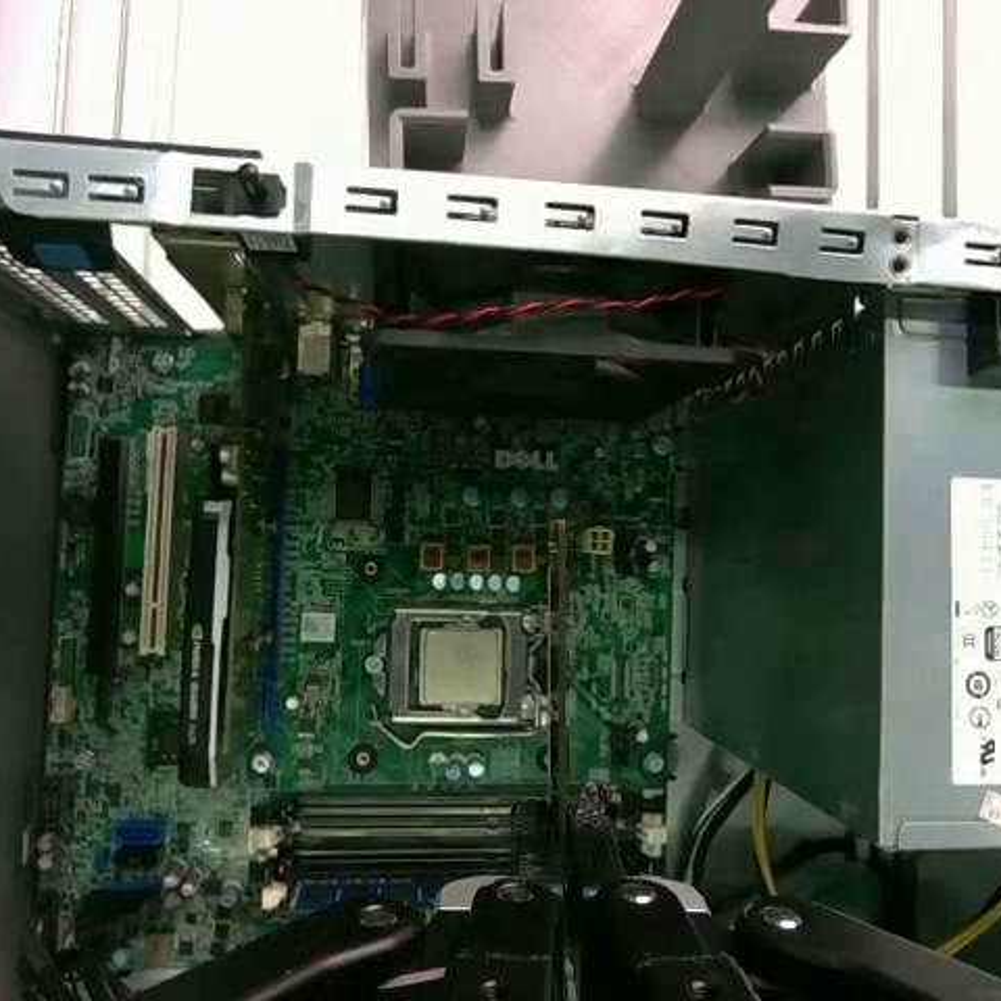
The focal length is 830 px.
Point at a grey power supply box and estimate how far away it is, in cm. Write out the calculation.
Position in the image: (879, 687)
Endpoints: (926, 301), (926, 847)
Span in the image = 847 - 301 = 546 px
Physical span: about 13.8 cm
Distance = focal length * physical span / span in the image = 830 * 13.8 / 546 = 21.0 cm
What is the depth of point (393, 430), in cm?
33.4
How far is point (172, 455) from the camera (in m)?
0.309
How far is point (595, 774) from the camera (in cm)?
33.7
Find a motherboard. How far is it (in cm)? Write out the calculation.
Position in the image: (328, 595)
Endpoints: (54, 633), (672, 674)
Span in the image = sqrt((672 - 54)^2 + (674 - 633)^2) = 619 px
Physical span: about 24.5 cm
Distance = focal length * physical span / span in the image = 830 * 24.5 / 619 = 32.9 cm
